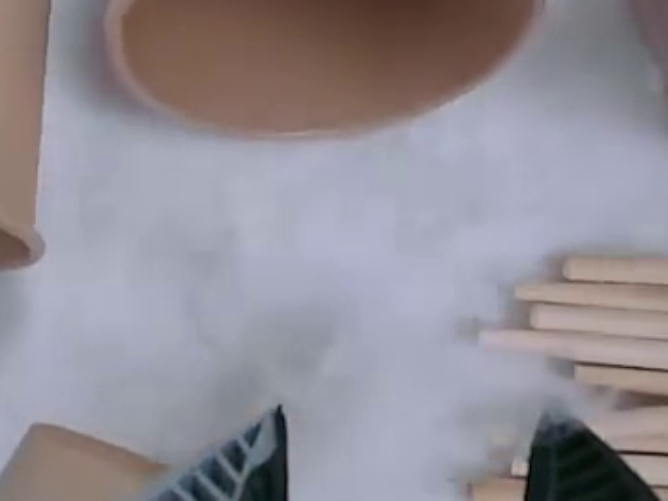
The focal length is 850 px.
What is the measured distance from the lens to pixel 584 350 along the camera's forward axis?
157 mm

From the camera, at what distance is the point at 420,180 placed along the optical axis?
0.545 ft

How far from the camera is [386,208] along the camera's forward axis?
166 mm

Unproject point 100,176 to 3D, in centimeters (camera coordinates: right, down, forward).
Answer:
(-4.7, -1.5, 17.2)

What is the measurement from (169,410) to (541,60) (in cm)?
10.0

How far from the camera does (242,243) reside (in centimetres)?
16.8

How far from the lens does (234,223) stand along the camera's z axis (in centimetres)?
16.9

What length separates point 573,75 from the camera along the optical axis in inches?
6.55

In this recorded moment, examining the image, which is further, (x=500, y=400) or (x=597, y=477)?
(x=500, y=400)

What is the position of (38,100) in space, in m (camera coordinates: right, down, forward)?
(-0.052, -0.026, 0.149)

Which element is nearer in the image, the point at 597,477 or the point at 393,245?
the point at 597,477

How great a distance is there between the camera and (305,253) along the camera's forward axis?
167mm

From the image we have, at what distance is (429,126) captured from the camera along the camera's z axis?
0.17m

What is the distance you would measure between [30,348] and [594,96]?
4.79 inches

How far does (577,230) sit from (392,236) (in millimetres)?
35

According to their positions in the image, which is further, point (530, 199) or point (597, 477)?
point (530, 199)

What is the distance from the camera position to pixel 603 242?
0.16 metres

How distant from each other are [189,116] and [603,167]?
7.9 centimetres

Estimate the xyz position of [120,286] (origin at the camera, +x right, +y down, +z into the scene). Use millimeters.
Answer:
(-43, 7, 170)

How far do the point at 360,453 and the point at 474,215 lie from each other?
0.05 meters
